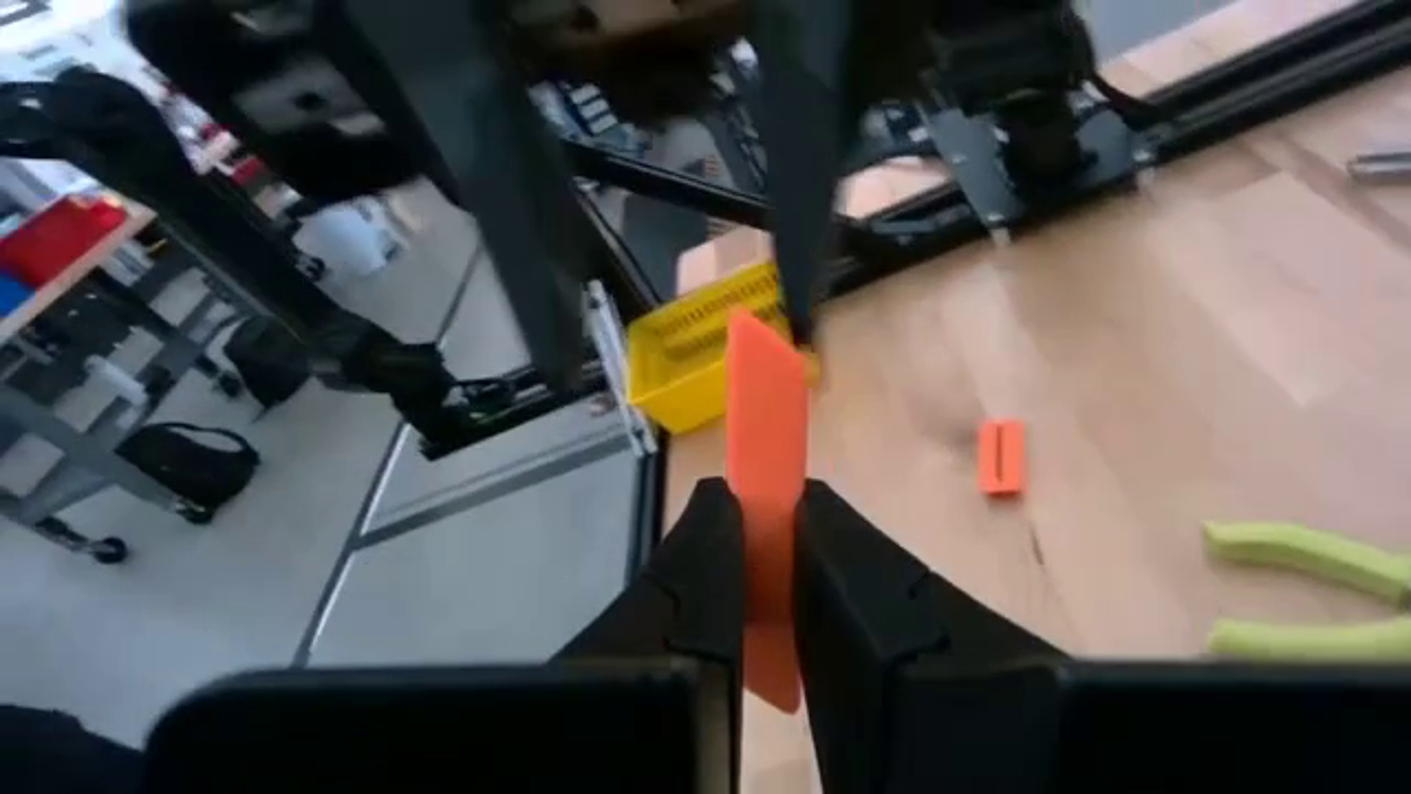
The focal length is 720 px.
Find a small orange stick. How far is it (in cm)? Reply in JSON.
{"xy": [766, 373], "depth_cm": 10.0}
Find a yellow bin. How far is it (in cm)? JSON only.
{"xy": [677, 334], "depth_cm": 63.4}
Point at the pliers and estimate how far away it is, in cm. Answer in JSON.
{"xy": [1350, 563], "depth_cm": 29.5}
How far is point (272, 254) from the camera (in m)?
0.562
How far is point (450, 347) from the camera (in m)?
3.042
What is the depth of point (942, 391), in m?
0.485
